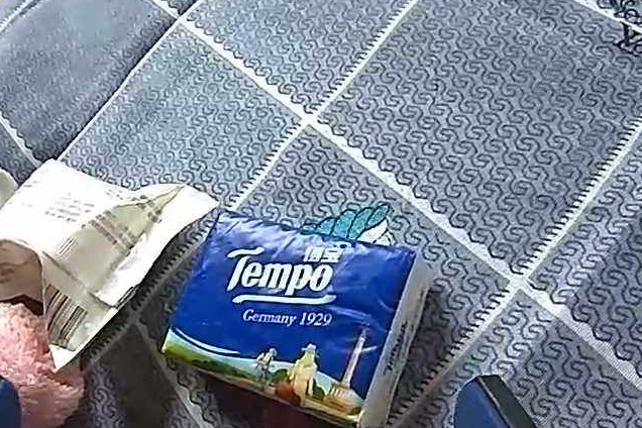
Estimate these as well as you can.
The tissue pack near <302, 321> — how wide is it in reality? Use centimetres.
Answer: 5.3 cm
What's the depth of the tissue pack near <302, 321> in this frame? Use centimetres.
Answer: 17.9 cm
